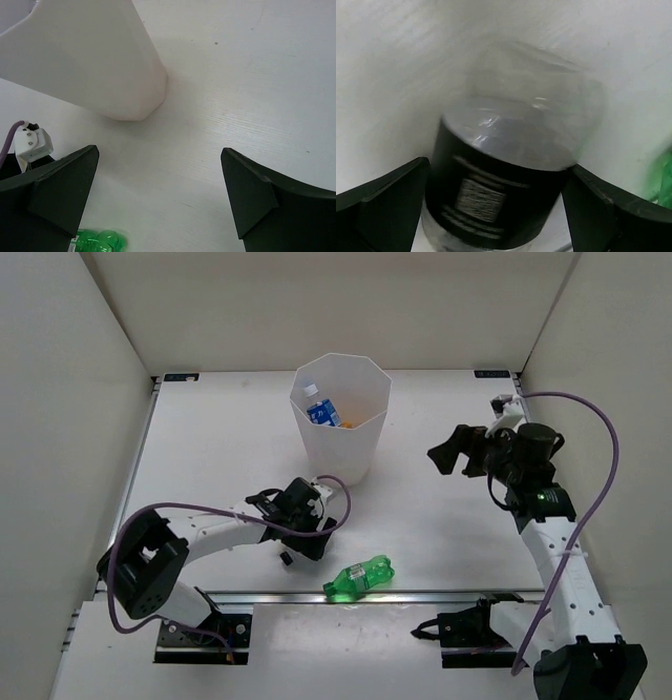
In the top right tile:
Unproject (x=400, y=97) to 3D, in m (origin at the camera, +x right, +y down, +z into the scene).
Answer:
(-0.052, -0.014, 0.131)

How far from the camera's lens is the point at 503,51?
0.128 m

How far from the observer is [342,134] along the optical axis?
5.27 inches

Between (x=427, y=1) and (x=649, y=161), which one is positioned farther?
(x=649, y=161)

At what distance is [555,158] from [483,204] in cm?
4.4

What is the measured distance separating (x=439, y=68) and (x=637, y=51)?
10.3 centimetres

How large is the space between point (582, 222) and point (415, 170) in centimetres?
8.2

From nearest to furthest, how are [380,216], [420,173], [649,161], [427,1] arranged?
[380,216] < [427,1] < [420,173] < [649,161]

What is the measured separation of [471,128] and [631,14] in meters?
0.097

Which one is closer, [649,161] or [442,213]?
[442,213]

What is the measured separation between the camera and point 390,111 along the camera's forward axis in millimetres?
133

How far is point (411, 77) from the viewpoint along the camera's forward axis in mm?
127

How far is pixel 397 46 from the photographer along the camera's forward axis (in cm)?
12.1

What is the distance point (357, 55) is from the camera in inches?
4.71

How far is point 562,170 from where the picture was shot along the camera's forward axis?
0.126 m

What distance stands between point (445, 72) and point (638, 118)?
4.49 inches

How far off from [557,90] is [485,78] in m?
0.039

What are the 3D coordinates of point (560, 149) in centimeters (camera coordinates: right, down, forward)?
(3.2, 1.3, 14.4)

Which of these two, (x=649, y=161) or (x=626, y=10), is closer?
(x=626, y=10)

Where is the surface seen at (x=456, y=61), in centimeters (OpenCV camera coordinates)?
(-2.3, -3.1, 12.7)

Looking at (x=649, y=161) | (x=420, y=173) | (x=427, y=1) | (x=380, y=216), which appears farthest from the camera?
(x=649, y=161)

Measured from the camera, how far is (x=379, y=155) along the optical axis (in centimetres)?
14.2

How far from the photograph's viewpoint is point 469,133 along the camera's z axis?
111 millimetres
